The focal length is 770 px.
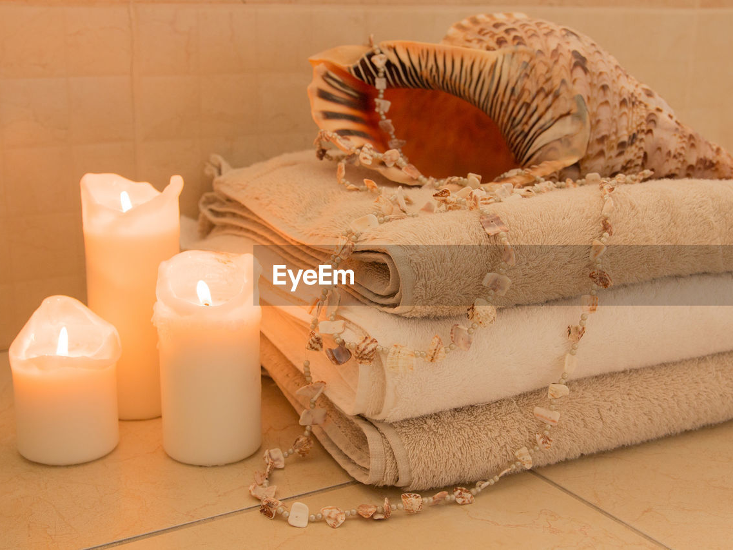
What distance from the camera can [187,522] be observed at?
1.79 ft

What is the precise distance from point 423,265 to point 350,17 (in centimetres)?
49

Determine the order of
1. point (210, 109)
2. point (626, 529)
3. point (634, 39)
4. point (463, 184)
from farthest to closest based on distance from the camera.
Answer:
point (634, 39), point (210, 109), point (463, 184), point (626, 529)

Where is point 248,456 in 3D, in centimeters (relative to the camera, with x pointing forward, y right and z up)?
(64, -10, -15)

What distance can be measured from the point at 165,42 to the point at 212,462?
17.9 inches

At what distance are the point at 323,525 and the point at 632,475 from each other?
254 millimetres

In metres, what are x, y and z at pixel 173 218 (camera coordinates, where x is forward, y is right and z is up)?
(0.69, -0.17, 0.05)

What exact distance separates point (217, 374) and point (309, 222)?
0.16m

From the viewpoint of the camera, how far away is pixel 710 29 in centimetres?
116

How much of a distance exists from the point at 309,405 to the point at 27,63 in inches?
17.8

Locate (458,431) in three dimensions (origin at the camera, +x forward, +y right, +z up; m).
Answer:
(0.59, 0.07, -0.12)

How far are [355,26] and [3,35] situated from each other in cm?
38

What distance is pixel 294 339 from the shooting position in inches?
26.9

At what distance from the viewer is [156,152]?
0.86 m

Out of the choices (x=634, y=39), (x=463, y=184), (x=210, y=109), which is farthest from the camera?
(x=634, y=39)

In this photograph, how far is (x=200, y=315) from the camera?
1.92 ft

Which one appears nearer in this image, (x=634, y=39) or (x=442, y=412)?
(x=442, y=412)

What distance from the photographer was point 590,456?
0.65 metres

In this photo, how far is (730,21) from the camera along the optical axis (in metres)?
1.18

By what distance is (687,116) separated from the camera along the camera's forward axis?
118cm

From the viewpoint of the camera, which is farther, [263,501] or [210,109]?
[210,109]

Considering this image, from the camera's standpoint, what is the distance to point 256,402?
634 millimetres

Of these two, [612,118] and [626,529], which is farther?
[612,118]
